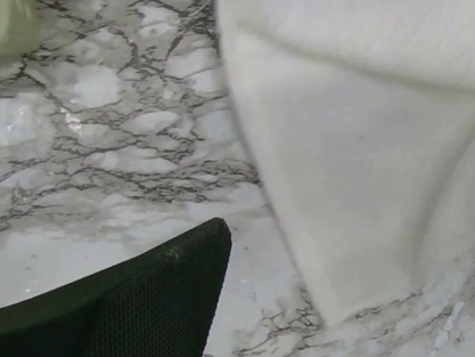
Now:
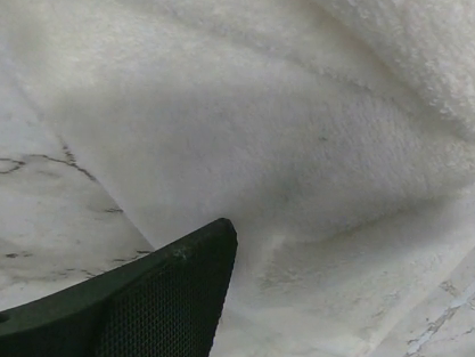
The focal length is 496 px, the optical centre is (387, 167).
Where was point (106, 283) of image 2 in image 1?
on the gripper
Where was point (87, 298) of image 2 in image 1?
on the gripper
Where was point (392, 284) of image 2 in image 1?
out of view
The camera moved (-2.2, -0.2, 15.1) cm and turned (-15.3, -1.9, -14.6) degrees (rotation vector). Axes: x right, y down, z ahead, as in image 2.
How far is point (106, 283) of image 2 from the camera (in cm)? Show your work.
Same point in image 1: it moves with the camera, so can't triangulate
Depth by eye: about 9.3 cm
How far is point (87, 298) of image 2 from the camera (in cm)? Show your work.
Same point in image 1: it moves with the camera, so can't triangulate
Depth by eye: about 8.4 cm
